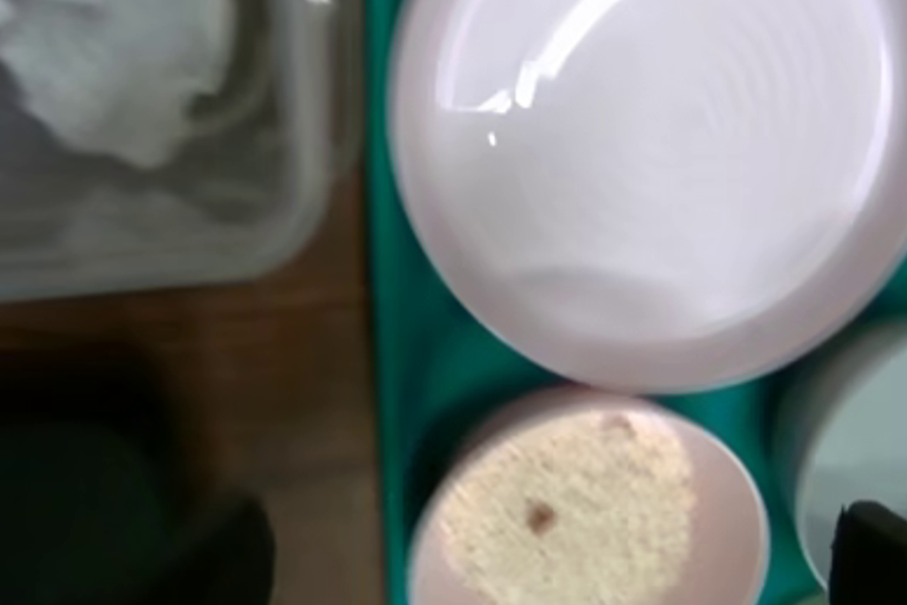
(1) Up or down: which image direction moves the gripper toward the white bowl located at x=676, y=59?
Solution: Up
(2) Which lateral direction decreases the gripper's distance from the white bowl located at x=676, y=59?
Solution: Right
(3) Does a forward translation of 0.1 metres carry the gripper's fingertips past the point level with the white bowl located at x=676, y=59? (yes/no)
Solution: No
